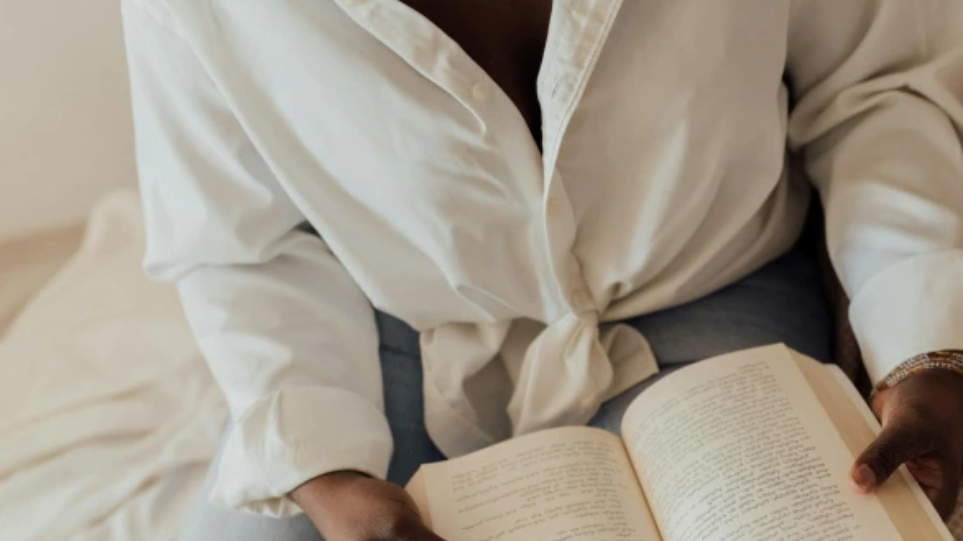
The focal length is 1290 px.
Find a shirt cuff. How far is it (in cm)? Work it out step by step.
Pixel: (298, 448)
Edges: (214, 482), (382, 413)
Size in pixels = sqrt((382 - 214)^2 + (482 - 413)^2) = 182 px
True size ≈ 10.4 cm
Distance = focal length * true size / size in pixels = 1290 * 10.4 / 182 = 73.7 cm
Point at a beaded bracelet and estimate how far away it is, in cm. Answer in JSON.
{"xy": [934, 364], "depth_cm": 74.8}
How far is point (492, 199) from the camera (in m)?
0.748
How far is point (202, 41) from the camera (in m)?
0.698
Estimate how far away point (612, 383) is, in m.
0.844
